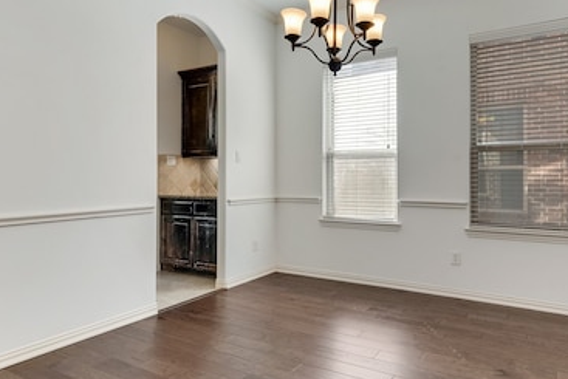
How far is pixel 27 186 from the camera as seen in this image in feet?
8.86

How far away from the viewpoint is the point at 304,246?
461cm

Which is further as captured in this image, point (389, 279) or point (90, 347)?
point (389, 279)

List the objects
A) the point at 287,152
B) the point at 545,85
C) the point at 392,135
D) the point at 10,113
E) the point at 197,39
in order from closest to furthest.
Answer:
1. the point at 10,113
2. the point at 545,85
3. the point at 392,135
4. the point at 287,152
5. the point at 197,39

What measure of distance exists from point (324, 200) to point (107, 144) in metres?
2.24

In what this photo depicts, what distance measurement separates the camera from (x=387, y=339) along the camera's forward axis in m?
2.75

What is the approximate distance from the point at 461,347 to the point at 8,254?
2910 millimetres

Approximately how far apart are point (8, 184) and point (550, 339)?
3672mm

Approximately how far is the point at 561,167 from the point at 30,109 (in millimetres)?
3919

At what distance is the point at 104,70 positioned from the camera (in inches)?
122

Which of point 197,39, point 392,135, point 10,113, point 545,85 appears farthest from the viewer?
point 197,39

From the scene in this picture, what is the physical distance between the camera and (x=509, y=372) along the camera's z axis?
7.25 ft

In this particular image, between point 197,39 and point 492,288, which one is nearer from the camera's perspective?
point 492,288

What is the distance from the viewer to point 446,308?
3.32m

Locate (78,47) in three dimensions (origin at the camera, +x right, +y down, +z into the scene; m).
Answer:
(-1.39, -0.98, 2.92)

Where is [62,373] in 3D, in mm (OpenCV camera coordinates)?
(-1242, 1053, 2482)

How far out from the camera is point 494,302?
3400 millimetres

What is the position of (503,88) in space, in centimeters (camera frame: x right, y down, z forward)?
(196, -89, 333)

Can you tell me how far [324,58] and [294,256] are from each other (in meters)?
2.30

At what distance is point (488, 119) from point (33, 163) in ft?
11.5

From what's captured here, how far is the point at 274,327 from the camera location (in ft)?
10.0

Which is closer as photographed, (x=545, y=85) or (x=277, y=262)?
(x=545, y=85)

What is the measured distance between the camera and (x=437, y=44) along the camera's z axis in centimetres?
363
